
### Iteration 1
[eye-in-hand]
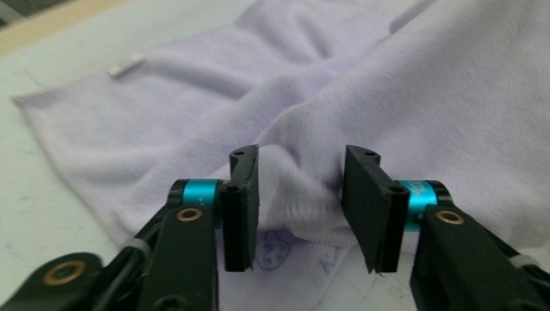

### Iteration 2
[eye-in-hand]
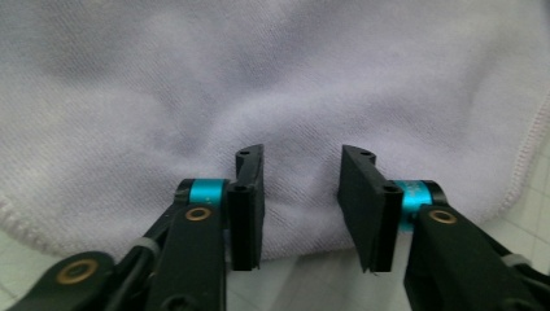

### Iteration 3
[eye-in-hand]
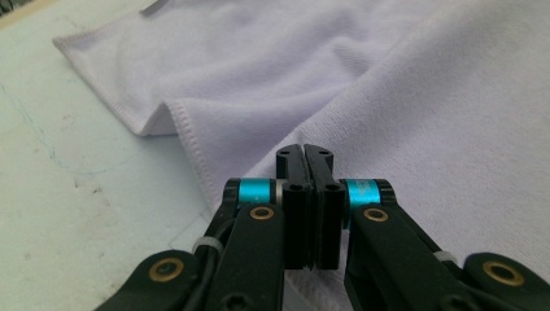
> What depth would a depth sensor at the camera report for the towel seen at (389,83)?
5.4 inches
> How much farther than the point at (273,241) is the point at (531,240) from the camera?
2.0 inches
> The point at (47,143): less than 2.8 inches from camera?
nope
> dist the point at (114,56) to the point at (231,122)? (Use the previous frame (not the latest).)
2.2 inches
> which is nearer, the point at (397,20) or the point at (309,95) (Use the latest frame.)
the point at (309,95)
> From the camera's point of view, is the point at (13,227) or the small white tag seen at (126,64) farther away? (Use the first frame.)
the small white tag seen at (126,64)
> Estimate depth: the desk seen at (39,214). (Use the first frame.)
6.6 inches
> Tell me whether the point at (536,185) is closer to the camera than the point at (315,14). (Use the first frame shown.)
yep
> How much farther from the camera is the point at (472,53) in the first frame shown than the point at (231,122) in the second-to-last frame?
1.5 inches
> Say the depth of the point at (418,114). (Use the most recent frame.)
5.5 inches
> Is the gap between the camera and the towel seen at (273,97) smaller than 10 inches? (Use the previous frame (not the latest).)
yep
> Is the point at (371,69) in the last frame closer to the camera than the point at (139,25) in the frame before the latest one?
nope
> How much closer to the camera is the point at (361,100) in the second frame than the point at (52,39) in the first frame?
5.1 inches
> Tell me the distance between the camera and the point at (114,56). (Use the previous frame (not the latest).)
4.5 inches
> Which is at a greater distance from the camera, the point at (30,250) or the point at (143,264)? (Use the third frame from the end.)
the point at (30,250)
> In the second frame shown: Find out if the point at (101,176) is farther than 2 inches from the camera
yep
